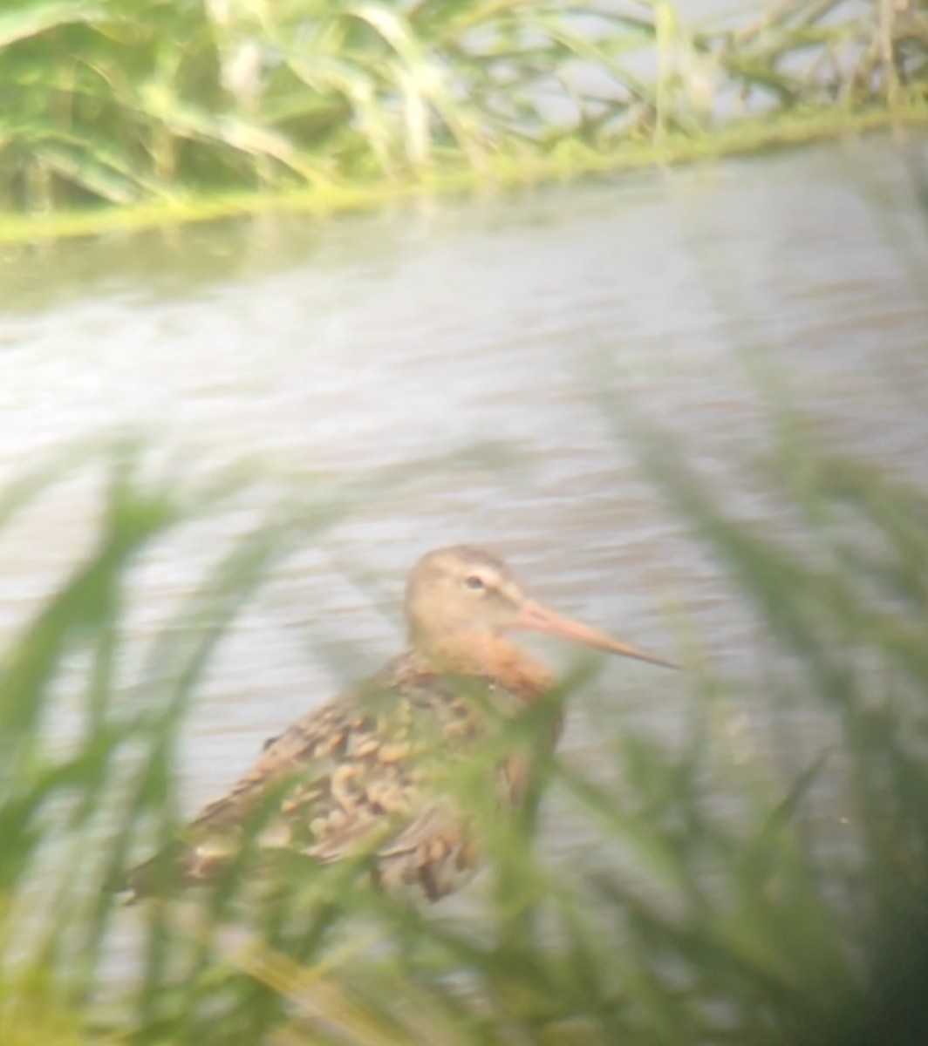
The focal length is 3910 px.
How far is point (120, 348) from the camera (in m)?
1.995
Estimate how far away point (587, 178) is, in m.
2.171
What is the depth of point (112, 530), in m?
1.428
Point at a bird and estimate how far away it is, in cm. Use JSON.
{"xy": [396, 742], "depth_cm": 189.3}
